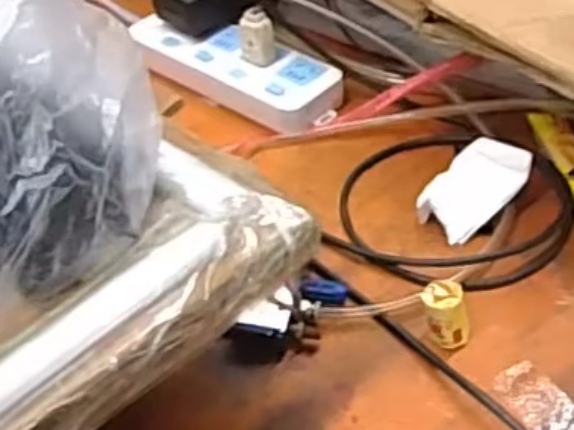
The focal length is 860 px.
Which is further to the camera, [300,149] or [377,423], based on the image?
[300,149]

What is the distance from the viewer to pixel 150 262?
0.417 meters

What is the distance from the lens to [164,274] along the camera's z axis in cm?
41.3

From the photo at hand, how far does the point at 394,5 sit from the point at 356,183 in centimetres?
13.3

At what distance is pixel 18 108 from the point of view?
38.8 centimetres

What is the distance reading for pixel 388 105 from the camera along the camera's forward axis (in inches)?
28.19

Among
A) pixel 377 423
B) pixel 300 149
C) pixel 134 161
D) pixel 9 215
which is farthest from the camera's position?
pixel 300 149

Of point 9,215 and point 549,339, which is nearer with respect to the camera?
point 9,215

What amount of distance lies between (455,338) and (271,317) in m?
0.117

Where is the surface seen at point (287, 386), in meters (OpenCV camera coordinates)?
(0.000, 0.108, 0.533)

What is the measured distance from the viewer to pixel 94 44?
46.6cm

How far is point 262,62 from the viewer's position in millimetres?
756

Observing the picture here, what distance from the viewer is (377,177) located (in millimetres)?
676

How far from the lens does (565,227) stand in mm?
619

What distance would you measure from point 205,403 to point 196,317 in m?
0.137

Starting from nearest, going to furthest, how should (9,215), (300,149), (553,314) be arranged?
1. (9,215)
2. (553,314)
3. (300,149)

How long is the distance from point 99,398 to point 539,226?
1.187 ft

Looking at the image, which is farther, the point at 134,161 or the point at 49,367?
the point at 134,161

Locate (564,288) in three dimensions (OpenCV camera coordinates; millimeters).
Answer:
(188, 50, 575)

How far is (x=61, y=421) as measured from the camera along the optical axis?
37.5 cm

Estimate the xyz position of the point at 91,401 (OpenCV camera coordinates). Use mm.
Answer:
(-87, 84, 382)

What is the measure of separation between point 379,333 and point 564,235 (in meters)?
0.163

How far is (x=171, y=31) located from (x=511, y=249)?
379 mm
